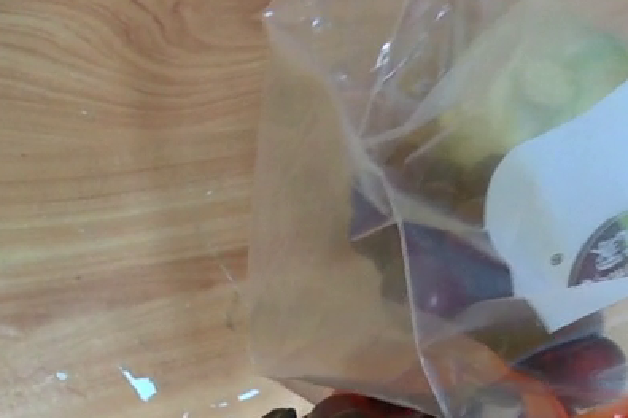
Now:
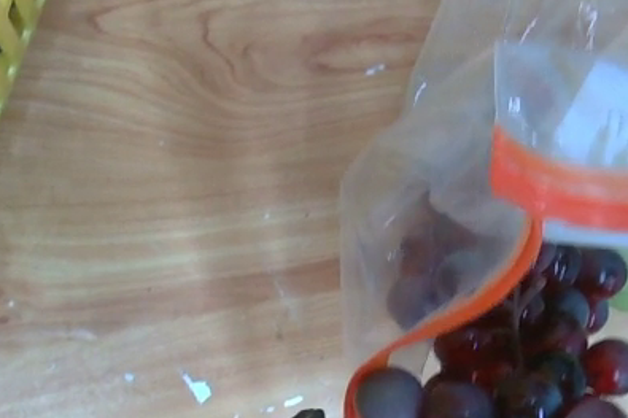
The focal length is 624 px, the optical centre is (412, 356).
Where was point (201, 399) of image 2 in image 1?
[145, 397]
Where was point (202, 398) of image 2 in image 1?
[146, 395]
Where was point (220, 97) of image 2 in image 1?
[148, 60]
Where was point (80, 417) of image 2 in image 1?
out of view
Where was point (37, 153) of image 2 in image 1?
out of view
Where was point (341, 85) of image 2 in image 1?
[285, 45]
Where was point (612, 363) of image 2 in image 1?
moved
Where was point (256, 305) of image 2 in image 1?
[202, 292]
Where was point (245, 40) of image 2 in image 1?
out of view
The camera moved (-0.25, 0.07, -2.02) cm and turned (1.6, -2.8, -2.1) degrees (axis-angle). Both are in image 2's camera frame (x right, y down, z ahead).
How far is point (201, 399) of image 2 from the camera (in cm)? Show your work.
Same point in image 1: (145, 397)
Lens distortion: small
Without the rotation = (145, 397) rotated by (-1.6, 2.8, 2.1) degrees = (178, 404)
Disparity in x = 178 − 201 = -23 px
Pixels from centre = 178 − 412 = -234 px
Depth = (focal length × move right − pixels from centre × move ahead) ÷ disparity = (624 × (-0.25) − (-234) × (-2.02)) ÷ (-23) = (-156 − 472.68) ÷ (-23) = -628.68 ÷ (-23) = 27.3 cm
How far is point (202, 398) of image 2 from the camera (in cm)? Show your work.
Same point in image 1: (146, 395)
Lens distortion: small
Without the rotation = (146, 395) rotated by (-1.6, 2.8, 2.1) degrees = (179, 403)
Disparity in x = 179 − 202 = -23 px
Pixels from centre = 179 − 412 = -233 px
Depth = (focal length × move right − pixels from centre × move ahead) ÷ disparity = (624 × (-0.25) − (-233) × (-2.02)) ÷ (-23) = (-156 − 470.66) ÷ (-23) = -626.66 ÷ (-23) = 27.2 cm
